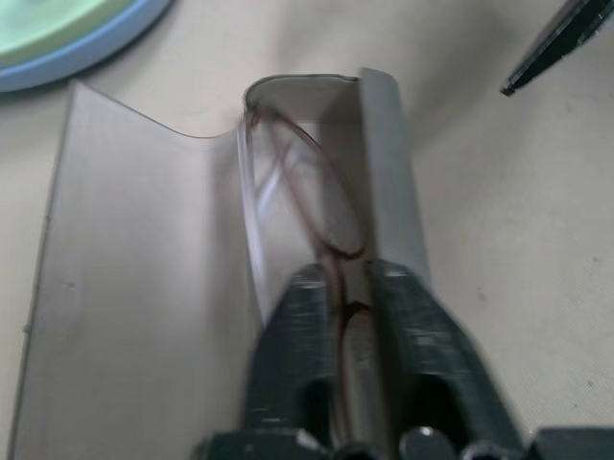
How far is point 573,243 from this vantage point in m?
0.14

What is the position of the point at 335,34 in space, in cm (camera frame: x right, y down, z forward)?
(1.3, -9.3, 17.5)

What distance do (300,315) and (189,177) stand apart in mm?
104

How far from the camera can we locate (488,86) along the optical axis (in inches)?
6.43

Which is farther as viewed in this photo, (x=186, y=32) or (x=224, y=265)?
(x=186, y=32)

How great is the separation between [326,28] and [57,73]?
0.12 m

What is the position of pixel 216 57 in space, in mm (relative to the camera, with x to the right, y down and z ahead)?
(-42, -82, 176)

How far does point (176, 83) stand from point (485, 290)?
6.19 inches

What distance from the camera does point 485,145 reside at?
15.4cm

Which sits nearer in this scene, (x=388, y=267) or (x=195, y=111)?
(x=388, y=267)

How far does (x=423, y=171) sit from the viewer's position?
150 millimetres

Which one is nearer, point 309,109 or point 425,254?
point 425,254

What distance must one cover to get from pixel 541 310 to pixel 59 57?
8.41 inches

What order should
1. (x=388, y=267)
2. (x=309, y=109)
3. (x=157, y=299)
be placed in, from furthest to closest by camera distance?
(x=309, y=109) → (x=157, y=299) → (x=388, y=267)

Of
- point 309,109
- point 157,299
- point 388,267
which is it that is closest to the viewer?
point 388,267

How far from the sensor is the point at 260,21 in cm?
18.2

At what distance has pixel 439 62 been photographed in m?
0.17

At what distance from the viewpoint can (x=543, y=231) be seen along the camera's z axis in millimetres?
142

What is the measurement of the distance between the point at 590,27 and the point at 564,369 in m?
0.10

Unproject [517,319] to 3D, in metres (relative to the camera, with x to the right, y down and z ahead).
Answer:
(0.074, 0.031, 0.132)

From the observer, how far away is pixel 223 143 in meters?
0.16

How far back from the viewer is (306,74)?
0.17 metres

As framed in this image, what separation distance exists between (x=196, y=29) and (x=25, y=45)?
7.2 centimetres
